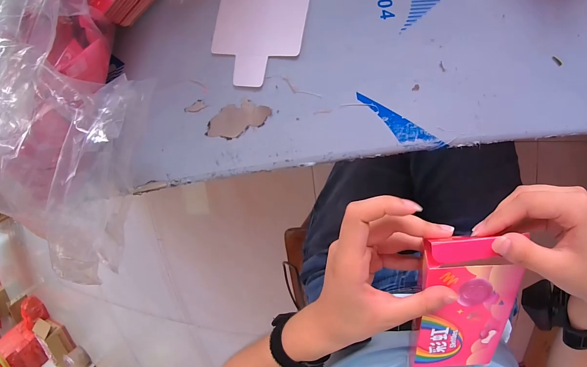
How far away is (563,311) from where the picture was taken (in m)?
0.166

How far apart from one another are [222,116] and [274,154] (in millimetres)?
67

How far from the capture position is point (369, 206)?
171 mm

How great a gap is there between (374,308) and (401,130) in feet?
0.510

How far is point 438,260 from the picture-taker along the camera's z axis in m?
0.167

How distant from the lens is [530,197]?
13.6cm

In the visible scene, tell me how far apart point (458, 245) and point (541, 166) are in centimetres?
96.9

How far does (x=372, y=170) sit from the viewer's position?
39.4cm

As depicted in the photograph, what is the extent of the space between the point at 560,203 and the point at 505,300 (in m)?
0.084

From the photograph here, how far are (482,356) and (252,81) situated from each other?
12.90 inches

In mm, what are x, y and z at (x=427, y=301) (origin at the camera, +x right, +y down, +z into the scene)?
(81, 75, 164)

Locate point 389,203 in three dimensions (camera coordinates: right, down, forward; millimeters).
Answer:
(56, 12, 168)

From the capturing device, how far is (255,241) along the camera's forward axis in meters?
1.058

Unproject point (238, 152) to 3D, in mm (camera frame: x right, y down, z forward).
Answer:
(-56, -31, 298)

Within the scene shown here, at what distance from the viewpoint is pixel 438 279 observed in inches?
6.71

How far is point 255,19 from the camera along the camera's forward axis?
10.20 inches

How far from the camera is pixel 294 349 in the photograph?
23.4 centimetres
